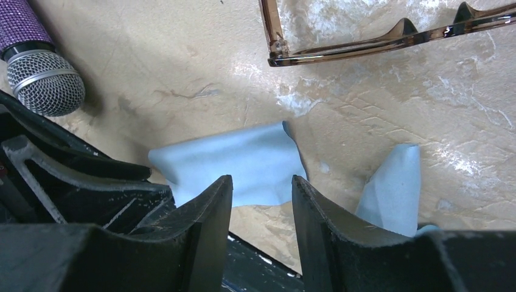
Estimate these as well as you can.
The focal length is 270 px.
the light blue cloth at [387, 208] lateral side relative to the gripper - right
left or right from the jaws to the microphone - left
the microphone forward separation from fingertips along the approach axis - 103mm
